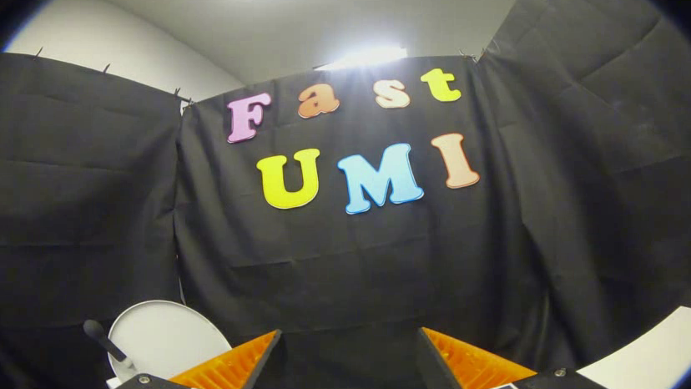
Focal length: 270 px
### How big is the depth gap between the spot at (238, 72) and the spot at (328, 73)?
Approx. 1.56 meters

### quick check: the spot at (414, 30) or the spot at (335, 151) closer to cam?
The spot at (335, 151)

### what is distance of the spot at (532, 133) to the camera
Approx. 0.93 meters

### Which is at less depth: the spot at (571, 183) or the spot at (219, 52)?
The spot at (571, 183)

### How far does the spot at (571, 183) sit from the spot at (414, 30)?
Approx. 2.80 meters

